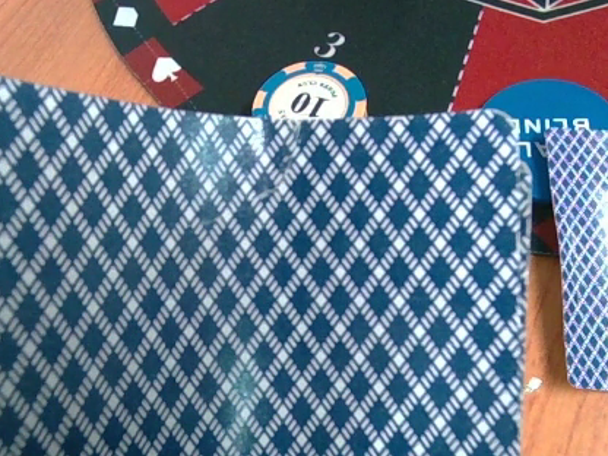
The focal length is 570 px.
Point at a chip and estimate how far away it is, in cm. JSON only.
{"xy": [307, 89], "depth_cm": 20.2}
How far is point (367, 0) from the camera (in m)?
0.239
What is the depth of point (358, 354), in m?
0.061
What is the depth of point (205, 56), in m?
0.246
